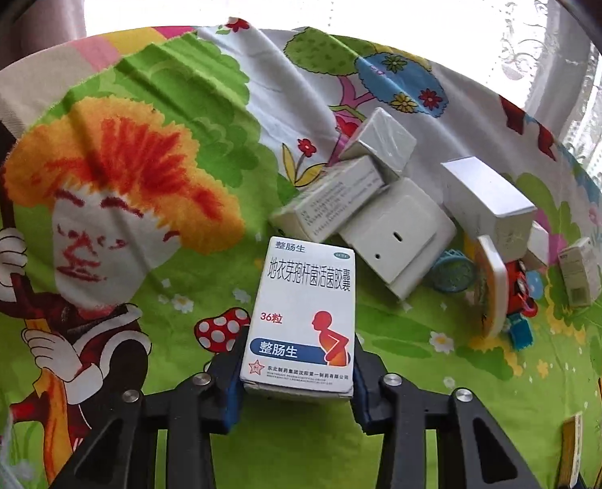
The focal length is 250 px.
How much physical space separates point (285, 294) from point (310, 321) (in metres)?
0.015

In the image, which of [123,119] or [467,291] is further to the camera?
[467,291]

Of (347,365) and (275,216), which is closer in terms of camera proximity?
(347,365)

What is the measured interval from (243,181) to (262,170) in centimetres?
1.6

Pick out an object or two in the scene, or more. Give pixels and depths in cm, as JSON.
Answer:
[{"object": "white medicine box", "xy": [300, 310], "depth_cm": 9.3}]

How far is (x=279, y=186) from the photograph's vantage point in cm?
16.1

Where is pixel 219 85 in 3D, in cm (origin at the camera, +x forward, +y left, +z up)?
(14.0, 5.4, 11.1)

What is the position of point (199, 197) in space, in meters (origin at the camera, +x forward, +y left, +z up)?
(0.126, 0.055, 0.026)

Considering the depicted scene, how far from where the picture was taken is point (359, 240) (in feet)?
0.484

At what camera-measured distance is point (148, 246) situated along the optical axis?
0.109 m

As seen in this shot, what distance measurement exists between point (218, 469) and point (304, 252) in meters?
0.113

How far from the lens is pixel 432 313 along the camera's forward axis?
143mm

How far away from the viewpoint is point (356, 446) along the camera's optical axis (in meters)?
0.089

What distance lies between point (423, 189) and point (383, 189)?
53 millimetres

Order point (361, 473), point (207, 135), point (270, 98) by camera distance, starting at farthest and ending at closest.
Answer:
point (270, 98), point (207, 135), point (361, 473)

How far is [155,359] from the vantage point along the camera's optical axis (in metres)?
0.105

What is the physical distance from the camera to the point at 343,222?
0.481 ft

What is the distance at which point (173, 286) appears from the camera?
0.123 metres
